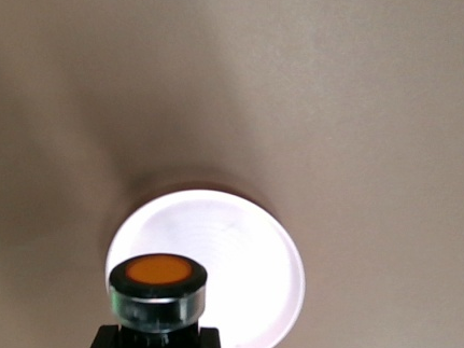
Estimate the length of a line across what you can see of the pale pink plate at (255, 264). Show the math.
True size ≈ 17.9 cm
Opposite edges: (138, 211), (295, 321)
Apparent size = sqrt((295 - 138)^2 + (321 - 211)^2) = 192 px
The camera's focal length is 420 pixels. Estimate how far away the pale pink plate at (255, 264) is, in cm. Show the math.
Depth = focal length * true size / apparent size = 420 * 17.9 / 192 = 39.2 cm
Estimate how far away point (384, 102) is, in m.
0.34
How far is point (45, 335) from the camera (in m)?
0.45
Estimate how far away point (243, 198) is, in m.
0.38
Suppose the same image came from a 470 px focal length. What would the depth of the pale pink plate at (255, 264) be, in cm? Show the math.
Depth = focal length * true size / apparent size = 470 * 17.9 / 192 = 43.8 cm
